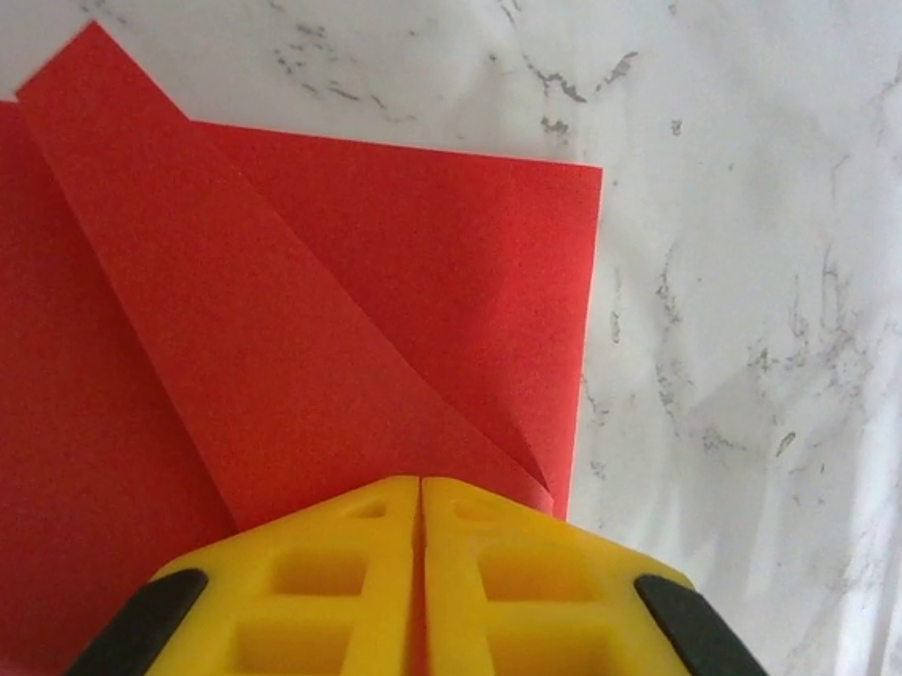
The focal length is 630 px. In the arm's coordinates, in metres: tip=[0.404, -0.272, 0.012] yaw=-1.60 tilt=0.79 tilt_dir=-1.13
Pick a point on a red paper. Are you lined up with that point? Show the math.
Red paper: at (355, 314)
Spot straight below the gripper: (416, 507)
Gap right in the image: about -0.013 m
Gap up in the image: about 0.032 m
Image right, in the arm's axes = (cos(yaw), sin(yaw)) = (cos(-1.60), sin(-1.60)) = (-0.029, -1.000)
Image up, in the arm's axes = (-sin(yaw), cos(yaw)) = (1.000, -0.029)
Move = gap right * image right + gap up * image up = -0.013 * (-0.029, -1.000) + 0.032 * (1.000, -0.029) = (0.032, 0.012) m
Goal = tip + move = (0.404, -0.272) + (0.032, 0.012) = (0.436, -0.260) m
Distance to move = sqrt(0.032^2 + 0.012^2) = 0.034 m
Lined up (within 0.02 m)? 0.034 >= 0.02, so no
